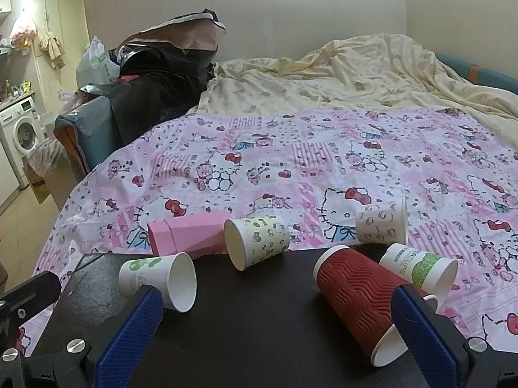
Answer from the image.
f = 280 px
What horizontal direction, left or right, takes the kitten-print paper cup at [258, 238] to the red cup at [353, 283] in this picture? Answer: right
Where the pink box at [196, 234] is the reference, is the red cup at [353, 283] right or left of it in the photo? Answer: right
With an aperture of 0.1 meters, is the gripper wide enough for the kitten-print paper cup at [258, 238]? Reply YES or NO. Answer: YES
